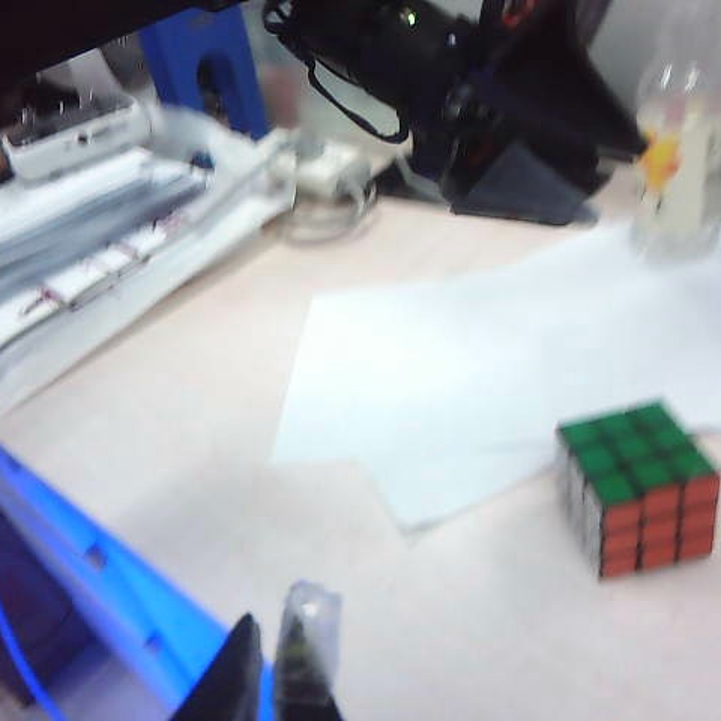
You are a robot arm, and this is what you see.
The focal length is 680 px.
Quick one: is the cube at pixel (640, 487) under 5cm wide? no
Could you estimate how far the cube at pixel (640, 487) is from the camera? Roughly 32.1cm.
